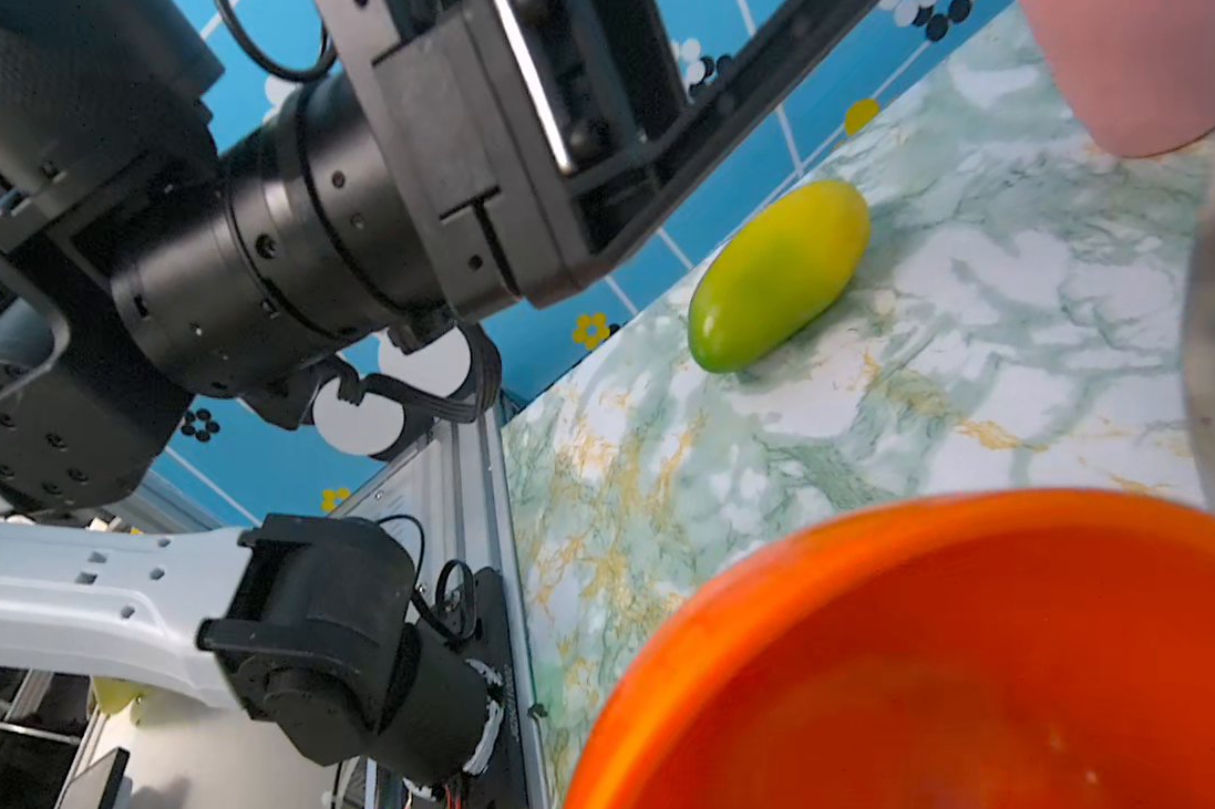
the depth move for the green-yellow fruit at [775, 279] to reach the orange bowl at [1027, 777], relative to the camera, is closer
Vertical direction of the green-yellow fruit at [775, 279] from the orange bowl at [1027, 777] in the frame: up
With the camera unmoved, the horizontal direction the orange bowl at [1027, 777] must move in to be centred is left.
